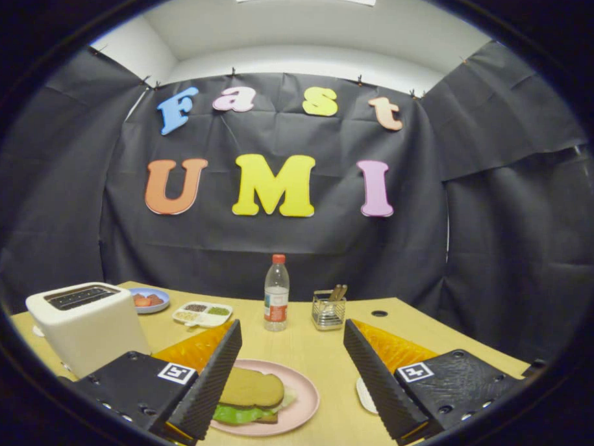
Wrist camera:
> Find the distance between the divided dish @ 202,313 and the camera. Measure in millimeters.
512 mm
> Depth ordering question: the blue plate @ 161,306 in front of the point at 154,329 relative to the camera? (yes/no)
no
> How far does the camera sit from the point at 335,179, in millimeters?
926 mm
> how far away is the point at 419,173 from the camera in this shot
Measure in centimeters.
92.0 cm
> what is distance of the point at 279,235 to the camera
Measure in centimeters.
87.8 cm
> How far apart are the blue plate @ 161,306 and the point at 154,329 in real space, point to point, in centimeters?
12.5 cm
